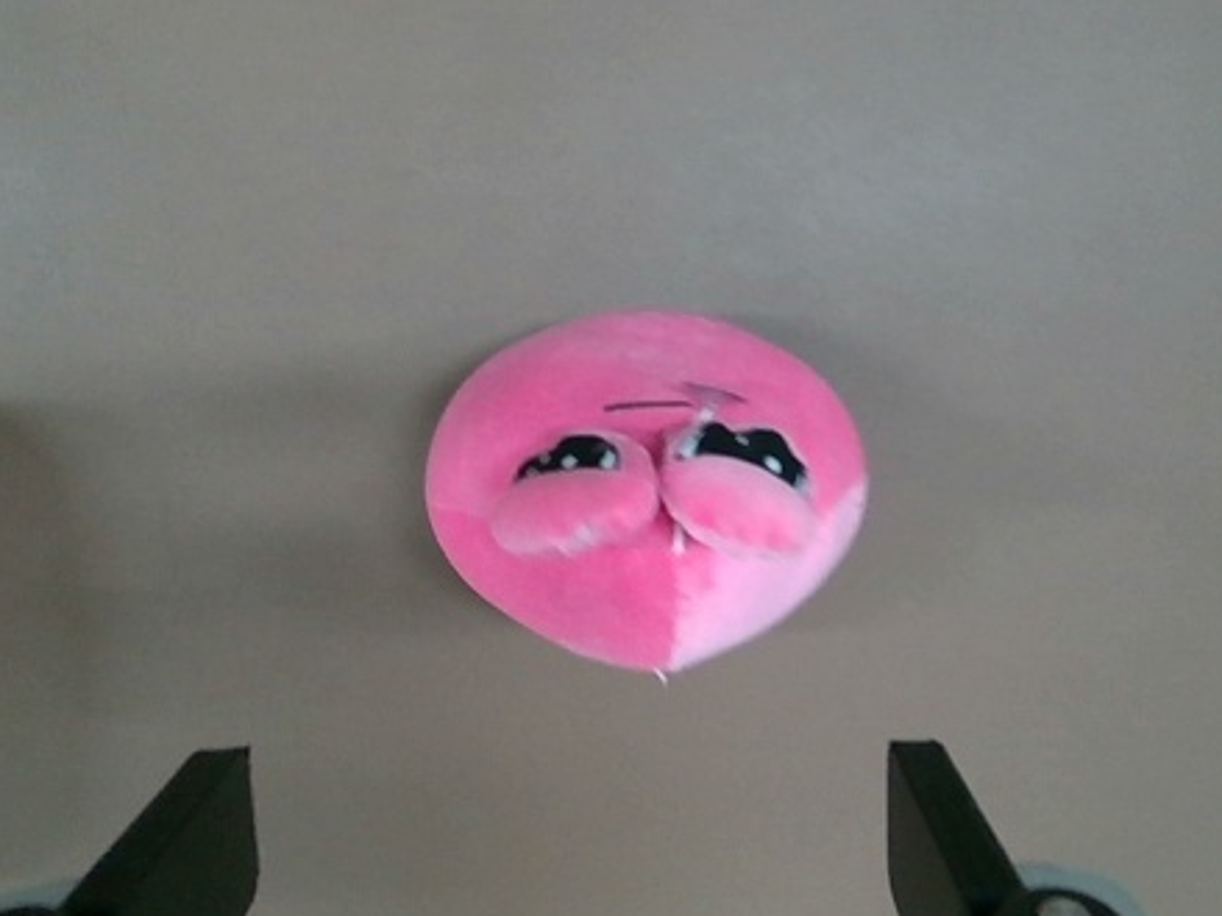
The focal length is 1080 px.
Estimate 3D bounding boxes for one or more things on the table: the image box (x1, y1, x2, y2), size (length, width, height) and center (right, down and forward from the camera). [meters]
1. pink plush toy: [426, 312, 866, 671]; [0.174, 0.137, 0.192]; [0.014, 0.008, 0.449] m

